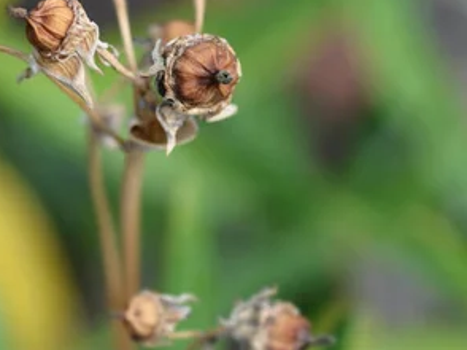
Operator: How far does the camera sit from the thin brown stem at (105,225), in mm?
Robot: 172
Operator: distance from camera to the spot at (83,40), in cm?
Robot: 14.4
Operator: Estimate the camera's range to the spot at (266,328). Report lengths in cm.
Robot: 15.9
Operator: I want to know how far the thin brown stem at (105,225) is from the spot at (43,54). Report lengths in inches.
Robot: 1.2
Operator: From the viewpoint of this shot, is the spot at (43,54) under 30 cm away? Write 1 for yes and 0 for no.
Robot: 1
